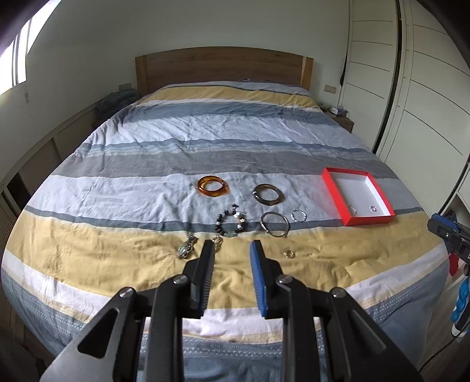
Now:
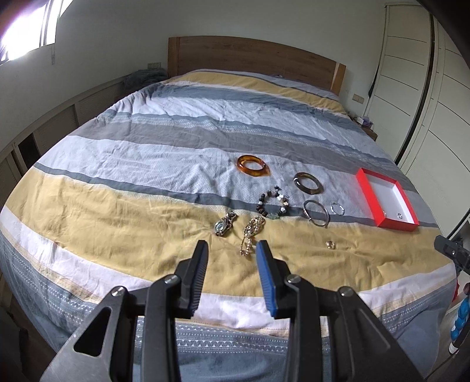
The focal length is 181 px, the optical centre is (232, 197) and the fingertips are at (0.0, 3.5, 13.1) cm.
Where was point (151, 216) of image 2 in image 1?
[126, 248]
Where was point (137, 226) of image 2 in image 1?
[116, 258]
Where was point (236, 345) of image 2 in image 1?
[197, 350]
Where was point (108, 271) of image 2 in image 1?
[99, 297]
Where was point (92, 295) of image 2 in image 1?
[89, 317]
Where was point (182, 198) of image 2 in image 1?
[150, 228]
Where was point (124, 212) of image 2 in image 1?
[105, 246]
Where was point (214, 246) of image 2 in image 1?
[178, 268]
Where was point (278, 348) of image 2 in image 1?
[237, 353]
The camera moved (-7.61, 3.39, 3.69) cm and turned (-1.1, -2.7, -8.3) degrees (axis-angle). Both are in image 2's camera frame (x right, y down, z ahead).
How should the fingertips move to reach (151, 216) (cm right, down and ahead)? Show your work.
In image 1: (126, 248)
Lens distortion: too large to triangulate
Depth ≈ 30.2 cm
Right of the camera ≈ -14.6 cm
Down from the camera ≈ 3.4 cm
From the fingertips = (right, down, depth) − fingertips = (-14.6, 3.4, 30.2) − (0.0, 3.5, 13.1) = (-14.6, -0.1, 17.1) cm
Between the fingers? no
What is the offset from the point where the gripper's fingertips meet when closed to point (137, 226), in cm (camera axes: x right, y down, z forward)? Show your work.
In image 1: (116, 258)
Lens distortion: too large to triangulate
Depth ≈ 28.4 cm
Right of the camera ≈ -16.8 cm
Down from the camera ≈ 5.1 cm
From the fingertips = (right, down, depth) − fingertips = (-16.8, 5.1, 28.4) − (0.0, 3.5, 13.1) = (-16.8, 1.6, 15.3) cm
Between the fingers? no
